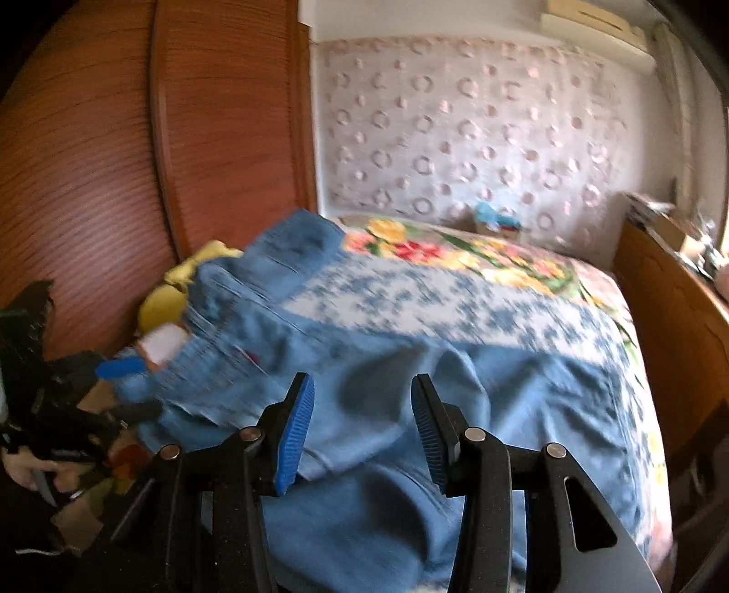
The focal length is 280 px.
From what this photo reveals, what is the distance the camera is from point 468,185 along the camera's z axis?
172.5cm

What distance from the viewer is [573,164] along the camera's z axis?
1269 millimetres

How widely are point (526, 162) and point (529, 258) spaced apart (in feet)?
2.810

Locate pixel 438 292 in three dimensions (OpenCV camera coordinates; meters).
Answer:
(0.125, -0.034, 0.475)

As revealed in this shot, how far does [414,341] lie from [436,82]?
1.873 metres

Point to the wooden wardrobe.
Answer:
(136, 159)

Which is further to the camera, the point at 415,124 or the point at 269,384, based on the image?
the point at 415,124

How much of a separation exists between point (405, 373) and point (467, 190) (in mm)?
1826

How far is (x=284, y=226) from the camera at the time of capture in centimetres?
55.6

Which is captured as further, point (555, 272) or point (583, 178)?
point (583, 178)

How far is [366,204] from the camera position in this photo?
6.959 feet

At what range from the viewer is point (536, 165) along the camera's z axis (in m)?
1.421

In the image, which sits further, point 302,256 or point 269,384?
point 302,256

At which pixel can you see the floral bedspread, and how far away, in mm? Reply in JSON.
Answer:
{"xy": [479, 283], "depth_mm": 493}

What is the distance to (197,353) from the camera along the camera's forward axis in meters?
0.302

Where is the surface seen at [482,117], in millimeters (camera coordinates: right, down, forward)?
(758, -1254, 1398)

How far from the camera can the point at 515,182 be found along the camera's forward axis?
156.5 cm

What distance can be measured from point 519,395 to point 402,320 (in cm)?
20.1

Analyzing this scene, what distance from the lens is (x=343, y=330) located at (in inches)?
15.56
